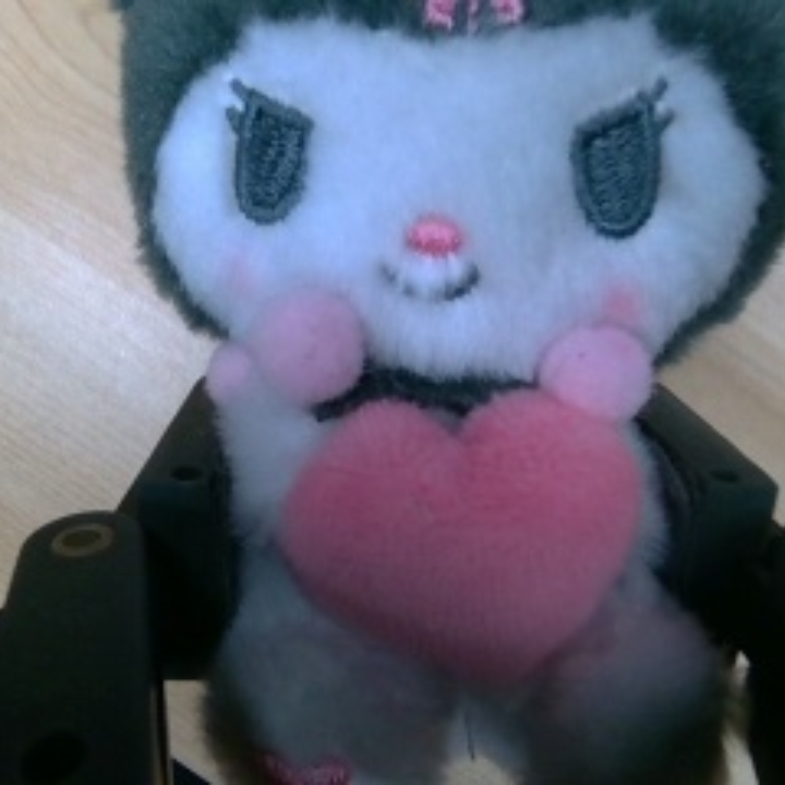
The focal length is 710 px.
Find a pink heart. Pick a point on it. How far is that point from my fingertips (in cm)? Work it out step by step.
Where the fingertips would meet: at (421, 433), depth ≈ 11.2 cm
Pink heart: at (456, 534), depth ≈ 7.0 cm
Forward = object depth - fingertip depth = 7.0 - 11.2 = -4.2 cm
Right of the fingertips ≈ 0.0 cm
Down from the fingertips ≈ 0.8 cm
Distance = sqrt(forward^2 + right^2 + down^2) = sqrt((-4.2)^2 + 0.0^2 + 0.8^2) = 4.3 cm
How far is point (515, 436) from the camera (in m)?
0.073
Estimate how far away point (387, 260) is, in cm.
7.3
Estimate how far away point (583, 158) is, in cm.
6.9
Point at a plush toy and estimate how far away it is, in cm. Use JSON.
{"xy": [469, 188], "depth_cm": 7.0}
